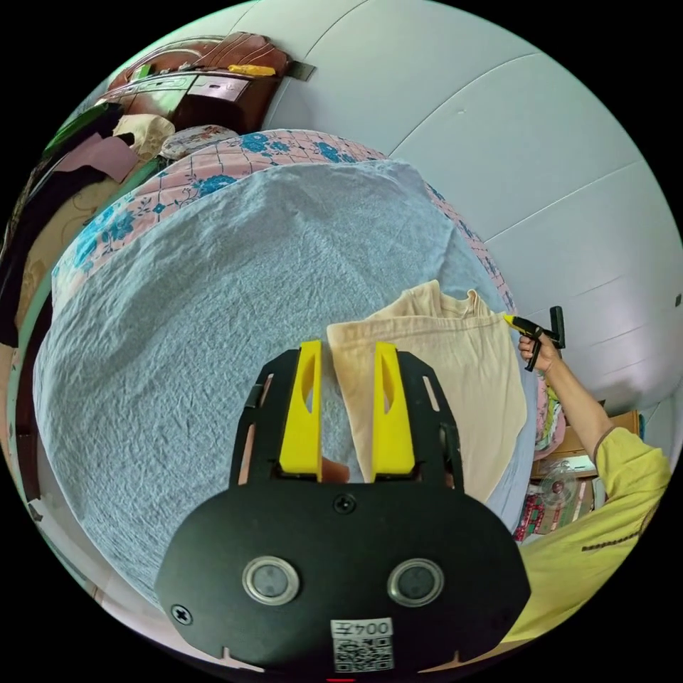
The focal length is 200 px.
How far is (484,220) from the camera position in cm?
64.4

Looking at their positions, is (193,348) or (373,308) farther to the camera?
(373,308)

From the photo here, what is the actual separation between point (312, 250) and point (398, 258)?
0.15 meters

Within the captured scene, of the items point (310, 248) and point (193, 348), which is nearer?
point (193, 348)

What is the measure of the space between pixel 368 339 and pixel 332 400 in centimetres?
6.7

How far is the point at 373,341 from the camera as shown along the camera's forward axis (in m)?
0.20

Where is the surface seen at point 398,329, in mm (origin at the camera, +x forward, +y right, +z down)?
(215, 60, -20)

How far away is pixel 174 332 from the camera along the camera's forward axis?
0.12 metres

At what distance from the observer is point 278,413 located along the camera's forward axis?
7.7cm

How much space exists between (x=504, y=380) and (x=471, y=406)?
214mm

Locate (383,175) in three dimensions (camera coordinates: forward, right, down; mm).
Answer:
(339, 85, -375)

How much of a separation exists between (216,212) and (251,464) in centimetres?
20.9

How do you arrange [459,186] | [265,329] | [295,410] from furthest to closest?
1. [459,186]
2. [265,329]
3. [295,410]

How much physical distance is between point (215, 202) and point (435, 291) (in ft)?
1.02

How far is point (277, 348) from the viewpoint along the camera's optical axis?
6.54 inches

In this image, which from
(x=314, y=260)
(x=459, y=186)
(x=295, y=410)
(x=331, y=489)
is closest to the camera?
(x=331, y=489)

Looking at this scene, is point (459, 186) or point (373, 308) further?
point (459, 186)

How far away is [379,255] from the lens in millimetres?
269

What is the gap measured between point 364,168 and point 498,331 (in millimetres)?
502

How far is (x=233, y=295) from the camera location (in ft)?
0.51

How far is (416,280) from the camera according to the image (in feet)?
0.98

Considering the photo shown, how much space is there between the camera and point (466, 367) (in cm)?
29.6

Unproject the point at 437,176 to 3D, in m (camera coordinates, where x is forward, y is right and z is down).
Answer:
(0.579, 0.377, -0.687)
